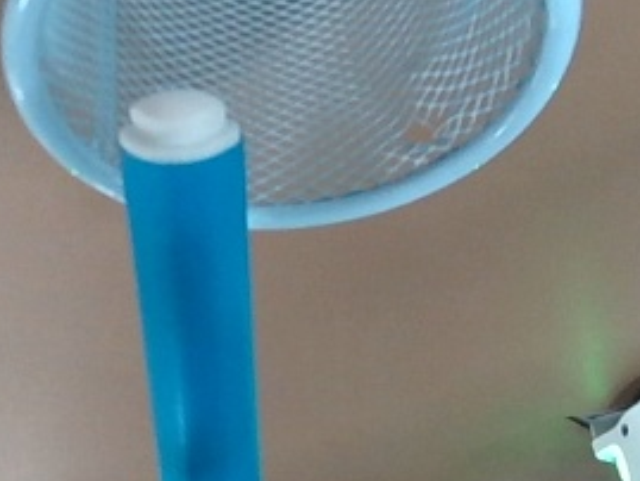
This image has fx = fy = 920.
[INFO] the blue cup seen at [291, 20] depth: 179 millimeters
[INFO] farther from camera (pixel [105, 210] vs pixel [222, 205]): pixel [105, 210]
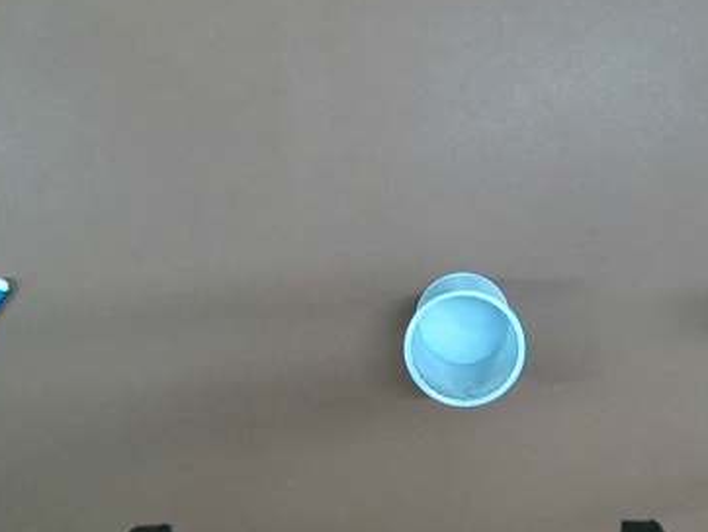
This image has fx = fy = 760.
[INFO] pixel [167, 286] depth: 691 millimeters
